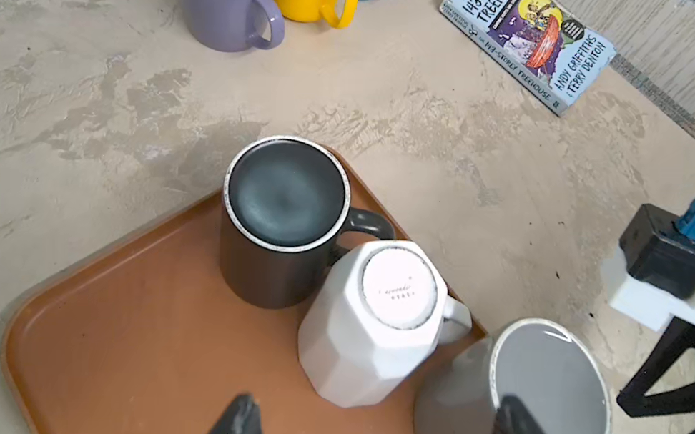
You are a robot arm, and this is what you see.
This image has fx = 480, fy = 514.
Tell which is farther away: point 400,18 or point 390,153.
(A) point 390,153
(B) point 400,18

B

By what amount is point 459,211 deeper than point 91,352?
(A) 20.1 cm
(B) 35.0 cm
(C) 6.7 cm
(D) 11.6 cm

D

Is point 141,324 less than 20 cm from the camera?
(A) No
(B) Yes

A

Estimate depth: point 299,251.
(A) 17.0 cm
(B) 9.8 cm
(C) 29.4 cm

C

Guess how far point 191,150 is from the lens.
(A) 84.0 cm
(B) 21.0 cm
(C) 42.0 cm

C

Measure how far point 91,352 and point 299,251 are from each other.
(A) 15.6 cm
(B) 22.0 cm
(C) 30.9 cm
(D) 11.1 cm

A

